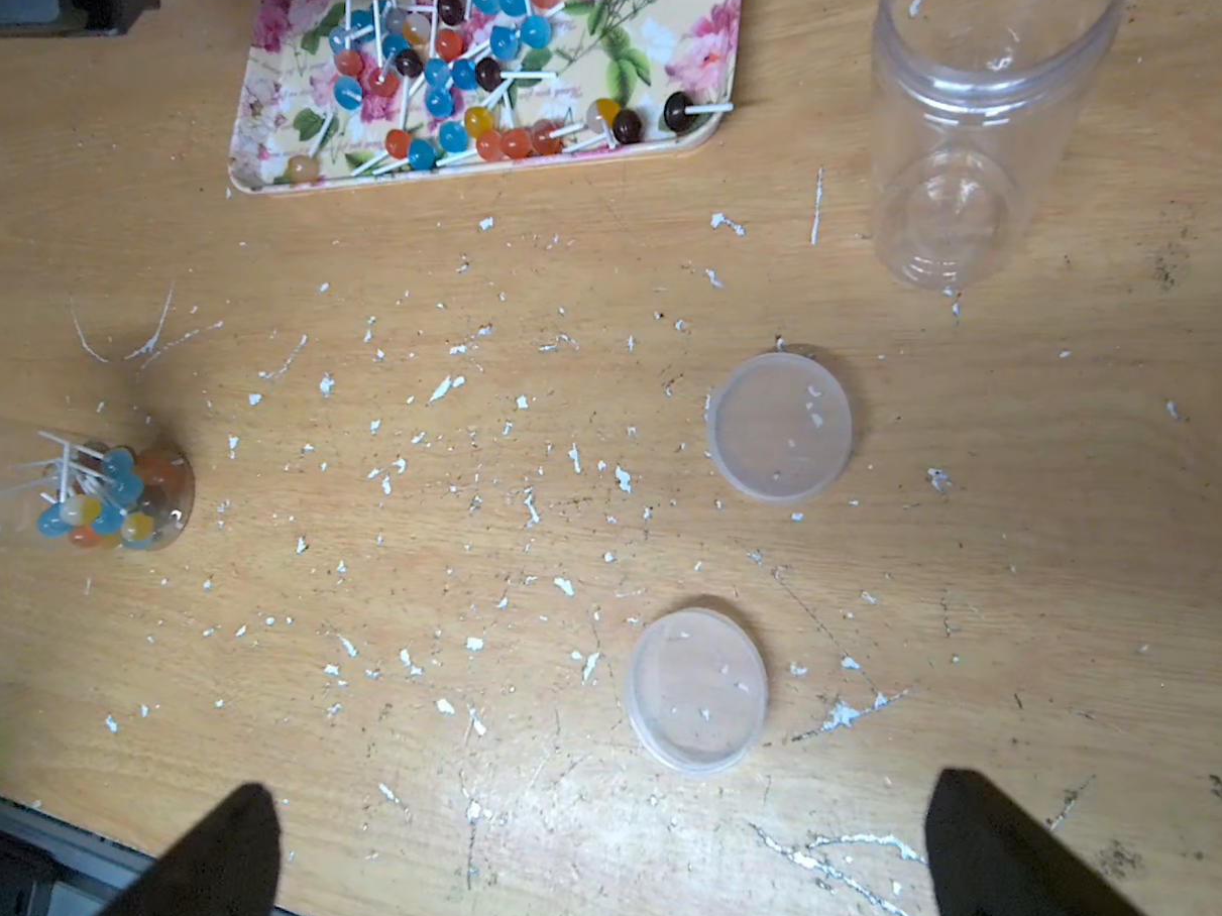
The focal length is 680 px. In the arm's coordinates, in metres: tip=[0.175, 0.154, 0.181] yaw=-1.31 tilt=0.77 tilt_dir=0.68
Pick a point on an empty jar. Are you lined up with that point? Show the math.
Empty jar: at (983, 81)
Going straight down, the gripper lands at: (766, 682)
Error right in the picture: about 0.070 m
Error up in the picture: about 0.139 m
Picture right, in the arm's axes = (cos(yaw), sin(yaw)) = (cos(-1.31), sin(-1.31)) = (0.258, -0.966)
Picture up, in the arm's axes = (-sin(yaw), cos(yaw)) = (0.966, 0.258)
Move = error right * picture right + error up * picture up = 0.070 * (0.258, -0.966) + 0.139 * (0.966, 0.258) = (0.152, -0.032) m
New position = tip + move = (0.175, 0.154) + (0.152, -0.032) = (0.327, 0.122) m
Length of the move = sqrt(0.152^2 + (-0.032)^2) = 0.155 m
Lined up (within 0.02 m)? 0.155 >= 0.02, so no
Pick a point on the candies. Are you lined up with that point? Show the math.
Candies: at (455, 45)
Going straight down, the gripper lands at: (766, 682)
Error right in the picture: about -0.147 m
Error up in the picture: about 0.295 m
Picture right, in the arm's axes = (cos(yaw), sin(yaw)) = (cos(-1.31), sin(-1.31)) = (0.258, -0.966)
Picture up, in the arm's axes = (-sin(yaw), cos(yaw)) = (0.966, 0.258)
Move = error right * picture right + error up * picture up = -0.147 * (0.258, -0.966) + 0.295 * (0.966, 0.258) = (0.247, 0.218) m
New position = tip + move = (0.175, 0.154) + (0.247, 0.218) = (0.422, 0.372) m
Length of the move = sqrt(0.247^2 + 0.218^2) = 0.329 m
Lined up (within 0.02 m)? 0.329 >= 0.02, so no
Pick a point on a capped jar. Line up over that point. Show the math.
Capped jar: at (11, 479)
Going straight down, the gripper lands at: (766, 682)
Error right in the picture: about -0.323 m
Error up in the picture: about 0.075 m
Picture right, in the arm's axes = (cos(yaw), sin(yaw)) = (cos(-1.31), sin(-1.31)) = (0.258, -0.966)
Picture up, in the arm's axes = (-sin(yaw), cos(yaw)) = (0.966, 0.258)
Move = error right * picture right + error up * picture up = -0.323 * (0.258, -0.966) + 0.075 * (0.966, 0.258) = (-0.011, 0.331) m
New position = tip + move = (0.175, 0.154) + (-0.011, 0.331) = (0.164, 0.485) m
Length of the move = sqrt((-0.011)^2 + 0.331^2) = 0.331 m
Already lined up (within 0.02 m)? 0.331 >= 0.02, so no
